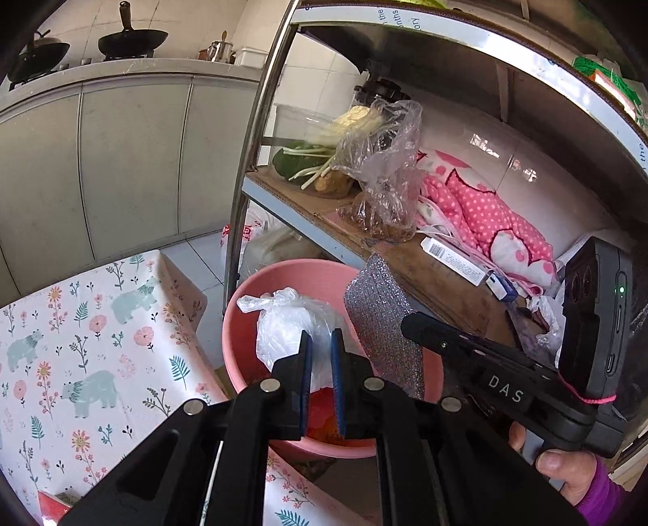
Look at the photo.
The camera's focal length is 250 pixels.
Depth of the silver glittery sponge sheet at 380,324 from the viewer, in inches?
7.7 in.
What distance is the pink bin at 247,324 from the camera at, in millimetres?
234 mm.
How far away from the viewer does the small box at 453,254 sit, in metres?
0.395 m.
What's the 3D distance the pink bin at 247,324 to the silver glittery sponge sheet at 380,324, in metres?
0.127 m.
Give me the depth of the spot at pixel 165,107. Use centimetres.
56.4 cm.
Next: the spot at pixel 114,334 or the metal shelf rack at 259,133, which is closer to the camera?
The spot at pixel 114,334.
